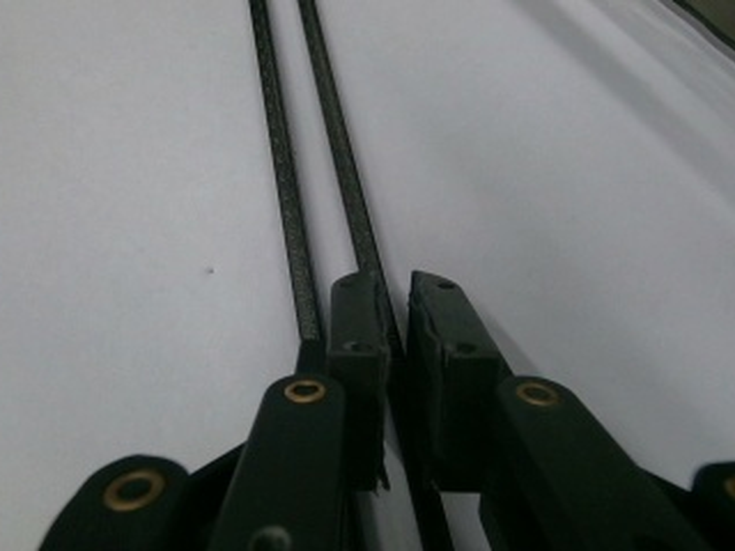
Is pixel (53, 460) set back farther from the camera than pixel (733, 51)? -> no
camera to pixel (612, 74) distance pls
Answer in millimetres. A rough figure will do. Number only. -> 128
Quick one: depth of pixel (129, 49)? Answer in millimetres. A rough figure will do. Number only. -> 130
If I'm looking through this camera, how far away is pixel (703, 99)? Answer in millimetres. A rough figure will do. Number only. -> 126
What is the distance between pixel (733, 51) and pixel (703, 99), measured point to point? Answer in millimetres. A rough figure will do. Number only. -> 17
How far off is pixel (102, 198) from whoever took this picture? Answer in millimetres. A rough figure will do. Number only. -> 117
how far pixel (612, 74) from pixel (102, 198)
Answer in millimetres. A rough figure will do. Number only. -> 130
